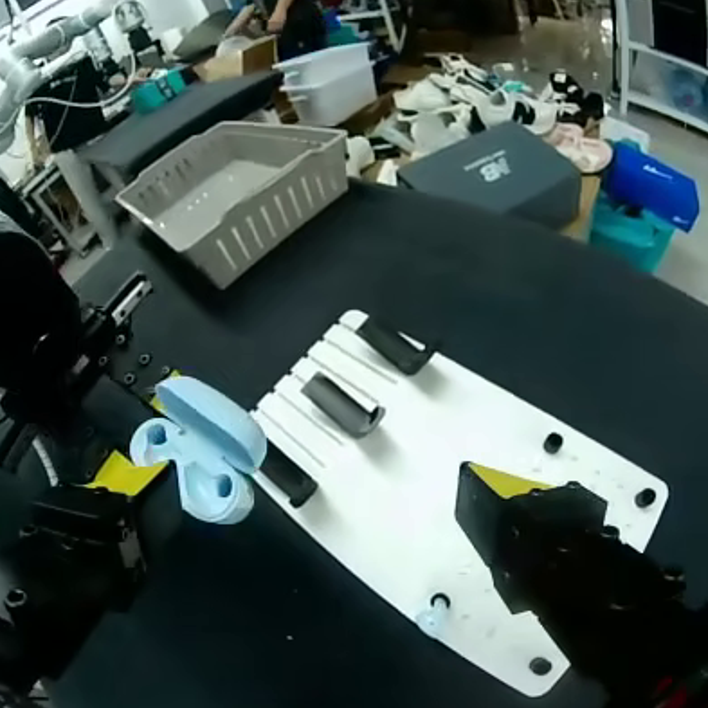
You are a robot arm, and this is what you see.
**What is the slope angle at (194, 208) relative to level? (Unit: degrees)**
0

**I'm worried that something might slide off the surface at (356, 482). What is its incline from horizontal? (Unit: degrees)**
1

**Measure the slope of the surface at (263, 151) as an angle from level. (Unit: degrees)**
83

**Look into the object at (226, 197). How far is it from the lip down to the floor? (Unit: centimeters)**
7.8

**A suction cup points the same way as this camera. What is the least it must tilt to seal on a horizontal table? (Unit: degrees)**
37

